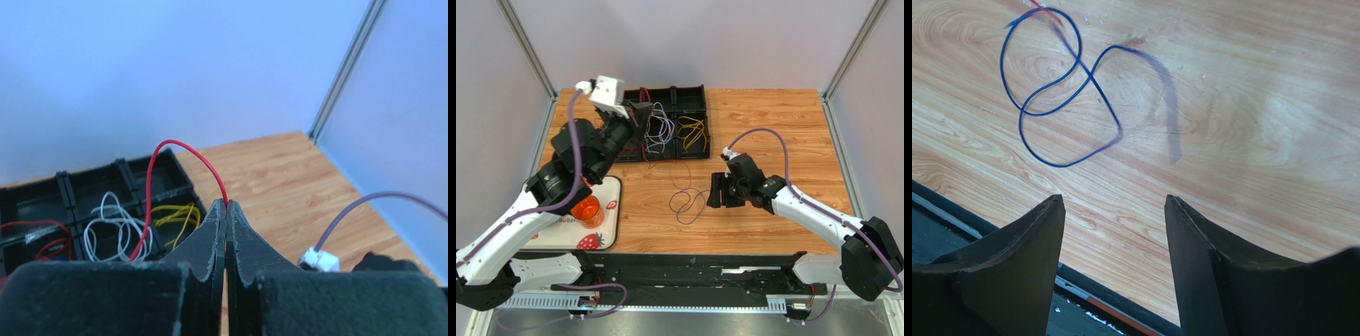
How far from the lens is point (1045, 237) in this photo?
0.348ft

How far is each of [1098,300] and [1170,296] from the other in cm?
8.0

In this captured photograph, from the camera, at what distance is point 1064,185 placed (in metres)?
0.25

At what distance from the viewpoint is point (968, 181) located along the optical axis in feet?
0.96

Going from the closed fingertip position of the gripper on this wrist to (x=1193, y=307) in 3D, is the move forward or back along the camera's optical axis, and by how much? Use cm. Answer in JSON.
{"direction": "back", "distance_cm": 5.7}

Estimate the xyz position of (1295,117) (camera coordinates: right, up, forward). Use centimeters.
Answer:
(9.2, 2.9, 18.1)

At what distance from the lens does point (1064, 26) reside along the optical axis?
0.21m

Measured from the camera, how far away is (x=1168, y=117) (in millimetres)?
205

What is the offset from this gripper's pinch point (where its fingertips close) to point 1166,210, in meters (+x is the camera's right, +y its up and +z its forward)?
(0.025, -0.003, -0.011)

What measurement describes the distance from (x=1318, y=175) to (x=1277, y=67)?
0.07m

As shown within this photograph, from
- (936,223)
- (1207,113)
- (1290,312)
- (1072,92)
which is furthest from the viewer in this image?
(936,223)

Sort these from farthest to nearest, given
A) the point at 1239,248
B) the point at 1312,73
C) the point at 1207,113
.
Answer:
the point at 1207,113, the point at 1312,73, the point at 1239,248

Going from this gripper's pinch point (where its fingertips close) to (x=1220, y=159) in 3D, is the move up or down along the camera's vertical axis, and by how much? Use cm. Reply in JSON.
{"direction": "up", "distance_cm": 2.2}

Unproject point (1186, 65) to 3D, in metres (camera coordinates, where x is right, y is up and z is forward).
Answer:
(0.031, 0.064, 0.191)

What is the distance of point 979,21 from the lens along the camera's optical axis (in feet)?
0.75

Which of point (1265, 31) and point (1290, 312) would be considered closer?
point (1290, 312)

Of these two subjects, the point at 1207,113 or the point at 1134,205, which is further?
the point at 1134,205

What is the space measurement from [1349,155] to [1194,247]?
13.9cm

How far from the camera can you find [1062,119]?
23.3 centimetres

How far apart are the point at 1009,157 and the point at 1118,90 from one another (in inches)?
4.87

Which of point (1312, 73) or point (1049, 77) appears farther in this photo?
point (1049, 77)

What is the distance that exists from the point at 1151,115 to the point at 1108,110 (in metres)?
0.03

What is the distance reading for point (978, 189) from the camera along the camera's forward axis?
29.1 centimetres

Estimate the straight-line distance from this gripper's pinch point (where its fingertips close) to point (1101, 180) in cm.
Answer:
9.1

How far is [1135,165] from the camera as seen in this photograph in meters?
0.23

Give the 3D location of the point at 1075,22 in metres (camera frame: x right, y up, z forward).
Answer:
(-0.042, 0.101, 0.205)

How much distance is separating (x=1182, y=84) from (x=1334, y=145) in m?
0.09
